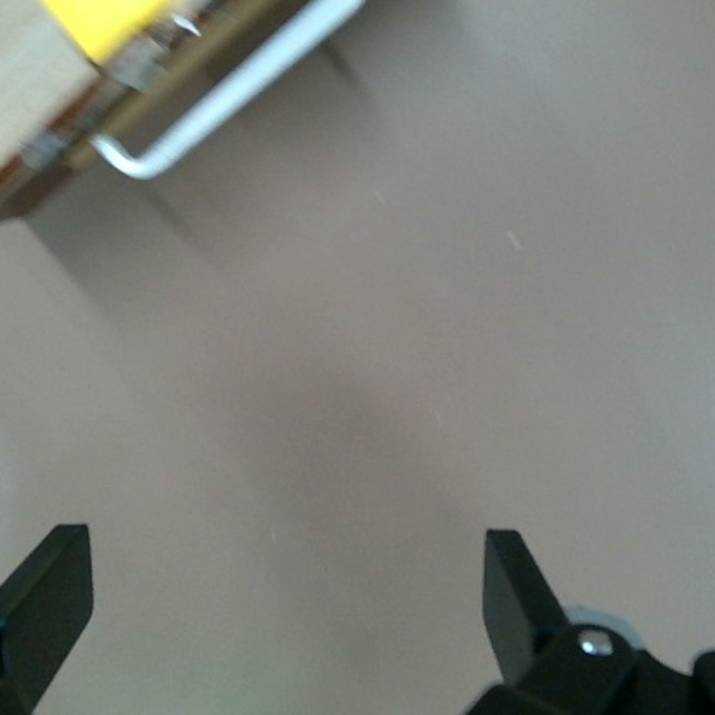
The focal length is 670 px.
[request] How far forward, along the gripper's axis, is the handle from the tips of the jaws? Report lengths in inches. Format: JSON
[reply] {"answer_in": 7.4}
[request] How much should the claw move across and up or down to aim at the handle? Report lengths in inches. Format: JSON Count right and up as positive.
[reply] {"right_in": 0.5, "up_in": 7.4}
